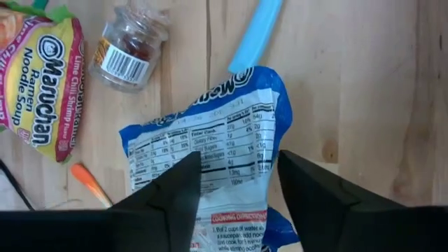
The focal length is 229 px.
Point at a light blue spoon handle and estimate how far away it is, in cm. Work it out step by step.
Pixel: (255, 35)
Opposite edges: (246, 31), (269, 42)
Size in the image = sqrt((269 - 246)^2 + (42 - 31)^2) = 25 px
Real size ≈ 1.5 cm
Distance from the camera = focal length * real size / size in the image = 229 * 1.5 / 25 = 13.7 cm
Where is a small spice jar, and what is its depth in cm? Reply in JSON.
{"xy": [129, 48], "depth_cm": 15.2}
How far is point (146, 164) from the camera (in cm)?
13.1
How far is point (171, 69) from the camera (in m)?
0.18
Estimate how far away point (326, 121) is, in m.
0.14
